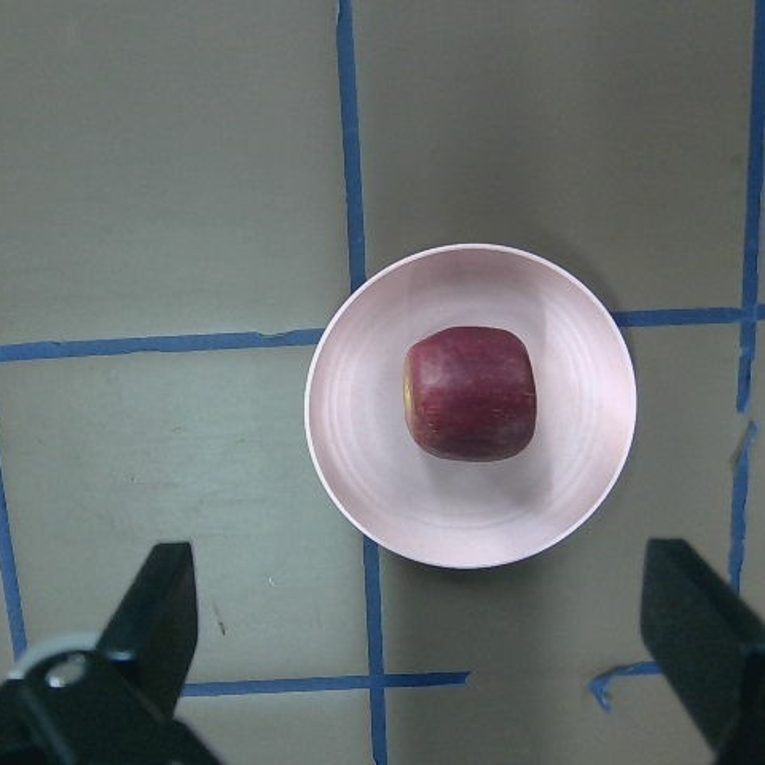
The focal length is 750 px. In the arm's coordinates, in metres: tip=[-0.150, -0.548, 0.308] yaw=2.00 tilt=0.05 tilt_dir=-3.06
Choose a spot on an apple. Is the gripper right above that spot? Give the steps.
Apple: pixel (469, 381)
Spot straight below the gripper: (385, 364)
Gap right in the picture ≈ 0.042 m
Gap up in the picture ≈ 0.000 m
Picture right, in the arm's axes = (cos(yaw), sin(yaw)) = (cos(2.00), sin(2.00)) = (-0.416, 0.909)
Picture up, in the arm's axes = (-sin(yaw), cos(yaw)) = (-0.909, -0.416)
Move = gap right · picture right + gap up · picture up = 0.042 · (-0.416, 0.909) + 0.000 · (-0.909, -0.416) = (-0.017, 0.038) m
Goal = tip + move = (-0.150, -0.548) + (-0.017, 0.038) = (-0.167, -0.510) m
Distance to move = √((-0.017)² + 0.038²) = 0.042 m
Lined up (within 0.02 m)? 0.042 ≥ 0.02, so no
